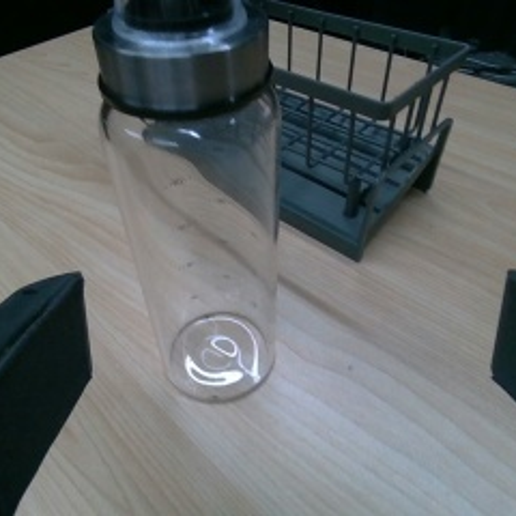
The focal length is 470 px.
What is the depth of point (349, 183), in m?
0.278
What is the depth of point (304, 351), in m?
0.245
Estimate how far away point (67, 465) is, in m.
0.207
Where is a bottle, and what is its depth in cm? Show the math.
Location: (192, 216)
Edge pixels: (120, 204), (276, 193)
Apparent size = sqrt((276 - 120)**2 + (204 - 193)**2) = 156 px
True size ~ 5.2 cm
Depth = focal length * true size / apparent size = 470 * 5.2 / 156 = 15.7 cm
